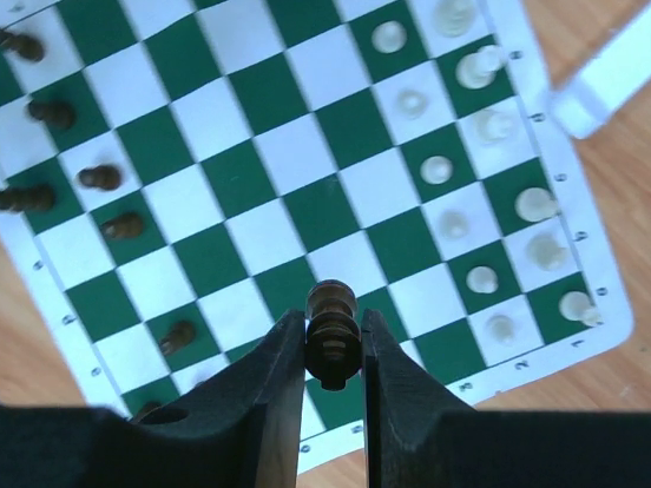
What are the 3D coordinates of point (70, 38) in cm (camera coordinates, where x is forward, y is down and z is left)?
(29.6, -11.6, 14.4)

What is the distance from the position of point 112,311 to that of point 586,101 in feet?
0.981

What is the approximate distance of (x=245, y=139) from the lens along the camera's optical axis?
0.976ft

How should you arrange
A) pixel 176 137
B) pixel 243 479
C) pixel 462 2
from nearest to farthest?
1. pixel 243 479
2. pixel 462 2
3. pixel 176 137

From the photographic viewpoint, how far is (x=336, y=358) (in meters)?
0.132

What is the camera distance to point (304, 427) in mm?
323

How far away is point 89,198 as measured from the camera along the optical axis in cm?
31.0

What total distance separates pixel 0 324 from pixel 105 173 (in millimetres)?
123

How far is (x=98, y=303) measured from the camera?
0.320 meters

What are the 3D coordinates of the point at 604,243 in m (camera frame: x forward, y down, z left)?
(0.293, 0.000, -0.167)

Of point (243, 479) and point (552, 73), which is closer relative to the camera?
point (243, 479)

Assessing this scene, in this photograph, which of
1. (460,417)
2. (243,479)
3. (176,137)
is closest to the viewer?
(460,417)

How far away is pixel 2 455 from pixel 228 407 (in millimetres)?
46

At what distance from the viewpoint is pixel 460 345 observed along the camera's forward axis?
0.308 meters

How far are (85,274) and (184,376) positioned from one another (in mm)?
87

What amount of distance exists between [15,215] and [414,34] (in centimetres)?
25.8

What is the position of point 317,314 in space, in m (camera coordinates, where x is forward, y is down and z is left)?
(0.150, 0.021, 0.002)

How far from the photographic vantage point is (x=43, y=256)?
0.318 metres

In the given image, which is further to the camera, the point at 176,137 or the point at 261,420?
the point at 176,137

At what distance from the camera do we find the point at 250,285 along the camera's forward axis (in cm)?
31.1

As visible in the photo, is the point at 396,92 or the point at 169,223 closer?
the point at 396,92

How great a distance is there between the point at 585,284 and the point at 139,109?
0.283 m

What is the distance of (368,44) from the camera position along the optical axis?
0.935 ft
